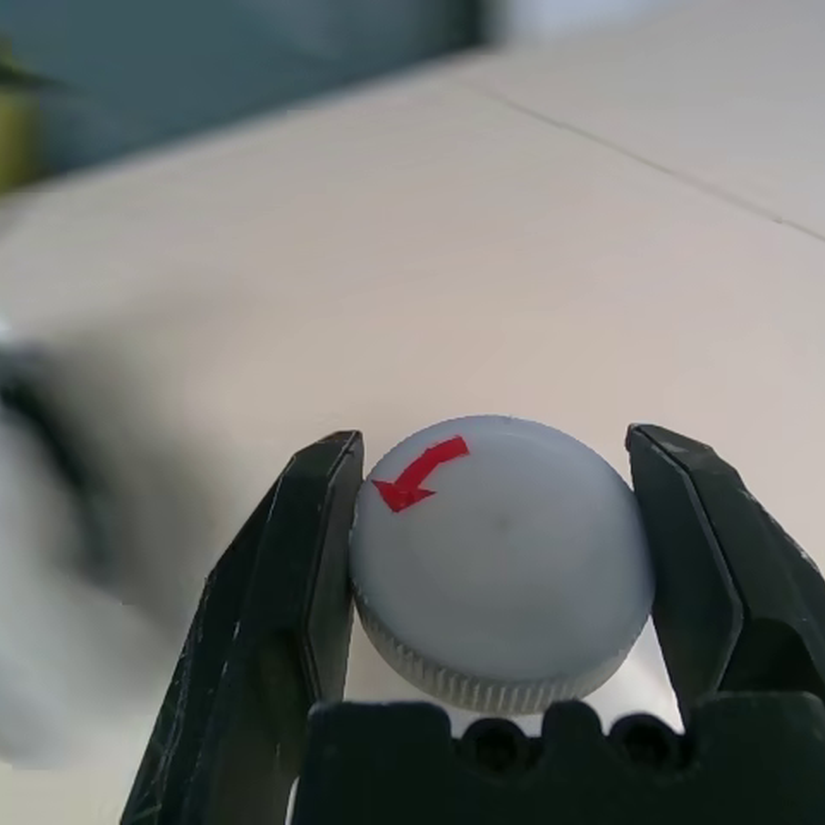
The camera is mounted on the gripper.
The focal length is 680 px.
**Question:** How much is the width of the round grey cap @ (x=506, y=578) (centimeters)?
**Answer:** 4.7 cm

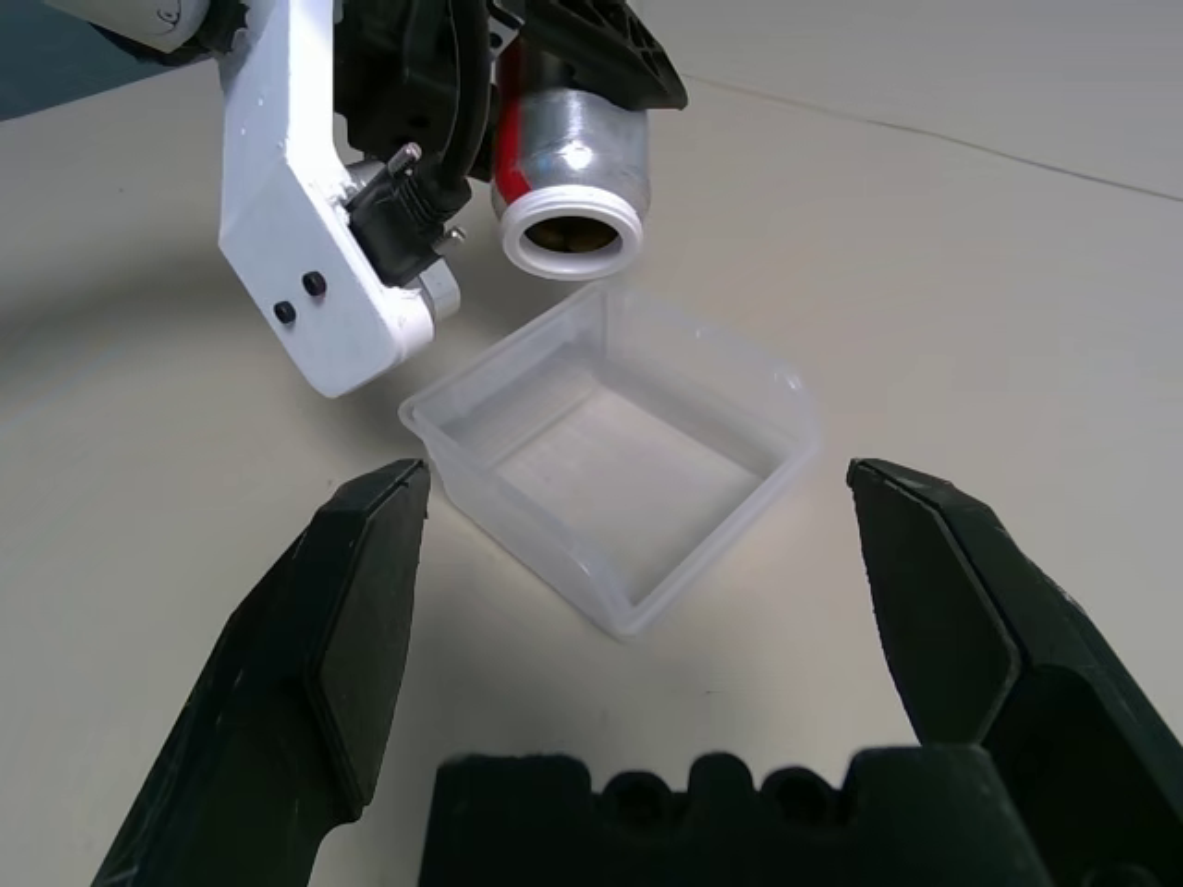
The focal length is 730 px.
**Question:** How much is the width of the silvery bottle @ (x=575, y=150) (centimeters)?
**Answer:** 5.1 cm

